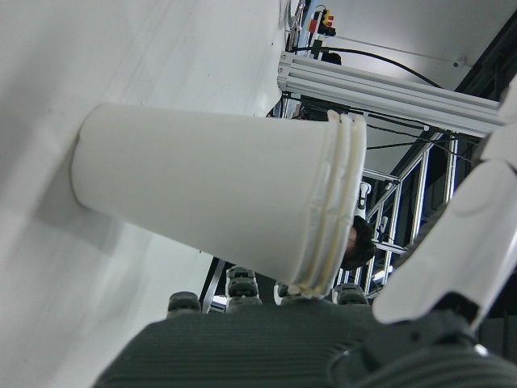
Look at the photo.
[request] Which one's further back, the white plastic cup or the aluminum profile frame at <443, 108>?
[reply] The aluminum profile frame.
